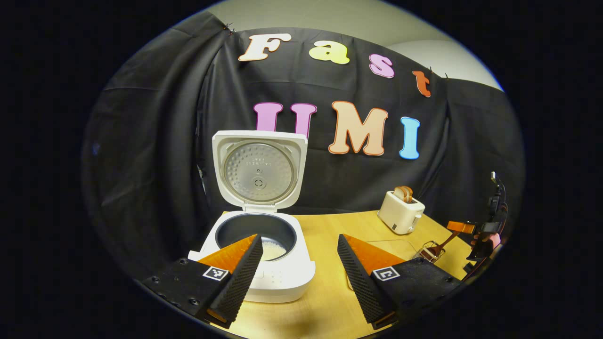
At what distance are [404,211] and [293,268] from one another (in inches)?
20.57

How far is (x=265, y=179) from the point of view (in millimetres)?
391

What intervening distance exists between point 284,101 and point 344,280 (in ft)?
2.789

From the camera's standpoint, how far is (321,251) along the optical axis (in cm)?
46.7

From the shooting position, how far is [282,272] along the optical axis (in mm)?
196

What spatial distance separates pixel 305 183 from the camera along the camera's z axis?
0.790 meters

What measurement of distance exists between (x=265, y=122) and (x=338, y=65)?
0.524 meters

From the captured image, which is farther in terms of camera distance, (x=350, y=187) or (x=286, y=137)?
(x=350, y=187)

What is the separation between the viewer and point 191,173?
0.582 m

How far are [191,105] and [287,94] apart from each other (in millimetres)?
469

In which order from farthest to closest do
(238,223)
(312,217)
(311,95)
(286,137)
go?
(312,217)
(311,95)
(238,223)
(286,137)

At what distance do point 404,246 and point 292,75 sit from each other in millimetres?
1022

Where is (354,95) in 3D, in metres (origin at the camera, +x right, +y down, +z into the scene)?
(0.271, -0.442, 0.638)

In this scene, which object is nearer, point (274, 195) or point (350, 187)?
point (274, 195)

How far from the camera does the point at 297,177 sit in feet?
1.284

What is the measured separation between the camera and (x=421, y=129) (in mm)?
640

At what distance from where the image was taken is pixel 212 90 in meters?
0.532

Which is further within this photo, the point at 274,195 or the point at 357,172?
the point at 357,172

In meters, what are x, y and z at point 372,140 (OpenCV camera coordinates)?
(0.373, -0.190, 0.710)

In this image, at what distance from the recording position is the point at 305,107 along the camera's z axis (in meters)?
0.656

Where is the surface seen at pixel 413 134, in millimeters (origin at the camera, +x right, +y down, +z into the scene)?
(651, -244, 665)

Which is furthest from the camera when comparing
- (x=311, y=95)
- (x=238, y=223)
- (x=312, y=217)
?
(x=312, y=217)

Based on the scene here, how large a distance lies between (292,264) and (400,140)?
0.846m
